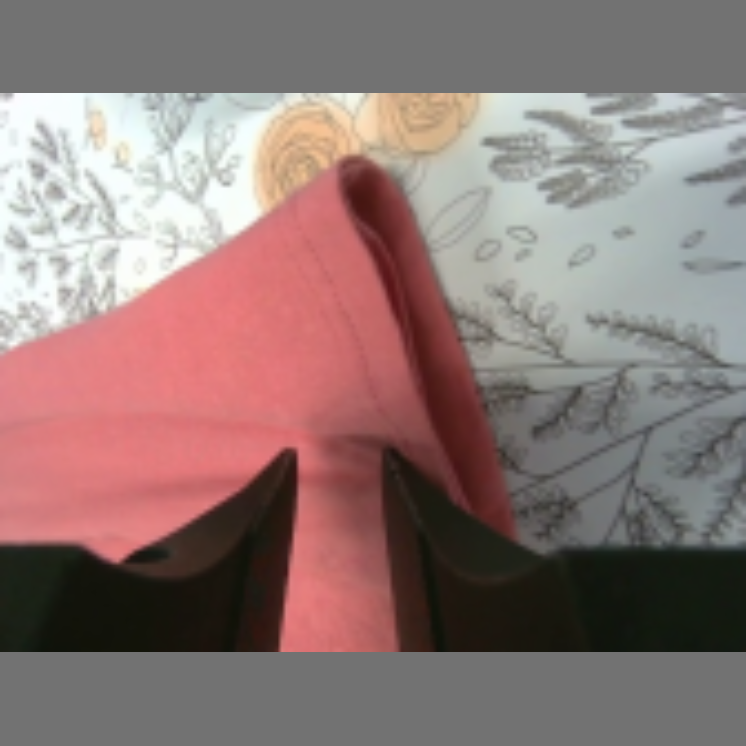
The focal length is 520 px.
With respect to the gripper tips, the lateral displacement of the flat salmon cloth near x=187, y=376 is 2.3 inches to the left.
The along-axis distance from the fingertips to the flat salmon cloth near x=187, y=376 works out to 1.9 inches.
